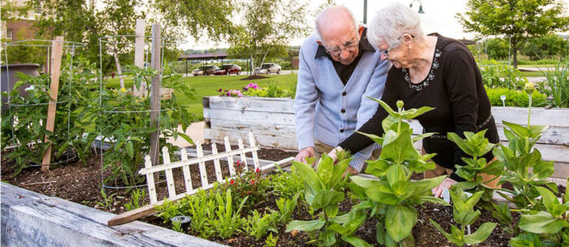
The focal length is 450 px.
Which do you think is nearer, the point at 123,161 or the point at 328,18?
the point at 328,18

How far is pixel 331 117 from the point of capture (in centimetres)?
254

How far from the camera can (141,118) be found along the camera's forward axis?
3.16m

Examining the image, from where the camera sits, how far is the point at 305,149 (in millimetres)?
2348

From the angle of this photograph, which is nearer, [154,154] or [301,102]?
[301,102]

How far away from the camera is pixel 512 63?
1235 inches

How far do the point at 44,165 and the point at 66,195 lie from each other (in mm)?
887

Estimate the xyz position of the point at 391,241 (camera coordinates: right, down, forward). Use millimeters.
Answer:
(317, 351, 1341)

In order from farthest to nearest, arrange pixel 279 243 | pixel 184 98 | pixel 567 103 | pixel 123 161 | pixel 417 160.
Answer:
pixel 184 98 → pixel 567 103 → pixel 123 161 → pixel 279 243 → pixel 417 160

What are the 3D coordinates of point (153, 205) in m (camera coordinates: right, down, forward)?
(-0.65, 0.40, 2.23)

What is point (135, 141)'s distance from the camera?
317cm

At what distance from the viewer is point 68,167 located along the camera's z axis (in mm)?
3918

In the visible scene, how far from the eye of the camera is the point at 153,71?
2.98 metres

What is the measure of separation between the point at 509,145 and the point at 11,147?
4765 mm

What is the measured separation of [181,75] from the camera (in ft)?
10.2

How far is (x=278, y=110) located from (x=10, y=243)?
293cm

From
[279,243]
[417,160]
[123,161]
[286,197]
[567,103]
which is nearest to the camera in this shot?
[417,160]

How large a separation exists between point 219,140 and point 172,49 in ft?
35.5

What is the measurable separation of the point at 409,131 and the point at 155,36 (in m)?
2.37

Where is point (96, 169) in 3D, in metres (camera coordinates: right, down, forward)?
(-1.60, 0.39, 3.84)

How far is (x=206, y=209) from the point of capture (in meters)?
2.06

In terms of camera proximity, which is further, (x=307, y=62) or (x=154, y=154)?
(x=154, y=154)

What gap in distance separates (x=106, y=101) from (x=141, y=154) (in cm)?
46
